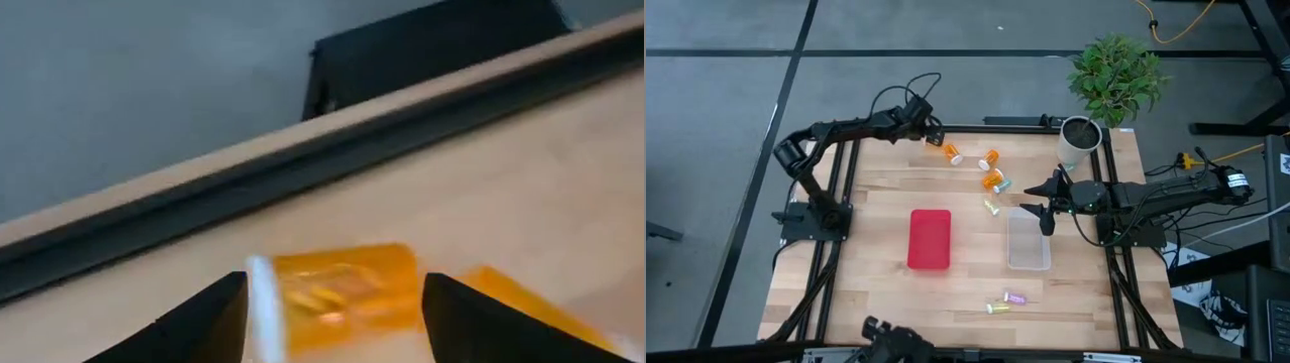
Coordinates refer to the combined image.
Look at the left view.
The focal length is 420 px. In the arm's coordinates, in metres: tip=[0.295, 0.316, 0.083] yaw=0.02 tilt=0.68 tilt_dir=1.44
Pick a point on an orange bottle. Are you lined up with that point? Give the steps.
Orange bottle: at (335, 297)
Where the gripper would land, going straight down: (311, 316)
Error right in the image ≈ 0.009 m
Error up in the image ≈ 0.007 m
Image right, in the arm's axes = (cos(yaw), sin(yaw)) = (cos(0.02), sin(0.02)) = (1.000, 0.020)
Image up, in the arm's axes = (-sin(yaw), cos(yaw)) = (-0.020, 1.000)
Move = error right × image right + error up × image up = 0.009 × (1.000, 0.020) + 0.007 × (-0.020, 1.000) = (0.009, 0.007) m
Target = tip + move = (0.295, 0.316) + (0.009, 0.007) = (0.304, 0.323) m
Distance to move = √(0.009² + 0.007²) = 0.011 m
Lined up (within 0.02 m)? 0.011 < 0.02, so yes
